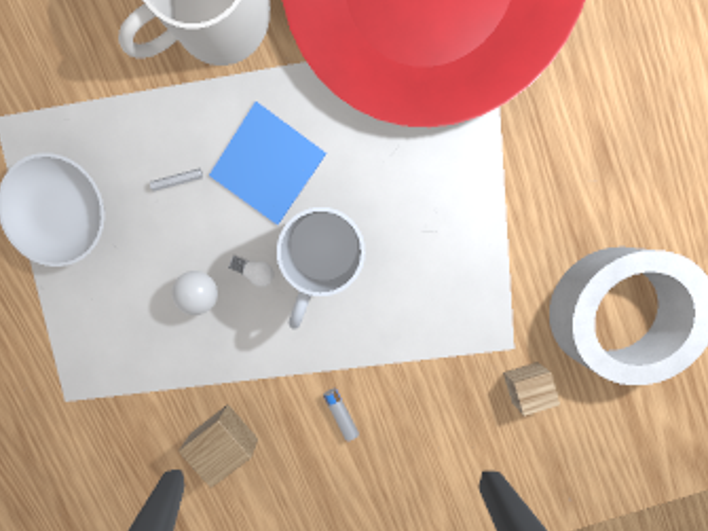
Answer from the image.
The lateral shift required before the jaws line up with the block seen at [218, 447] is 7.9 centimeters left.
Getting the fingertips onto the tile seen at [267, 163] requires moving 3.3 centimeters left, 0.6 centimeters up and 36.9 centimeters forward.
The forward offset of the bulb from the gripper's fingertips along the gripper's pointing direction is 32.7 centimeters.
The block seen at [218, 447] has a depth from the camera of 46.6 centimeters.
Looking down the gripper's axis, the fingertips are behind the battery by 29.1 centimeters.
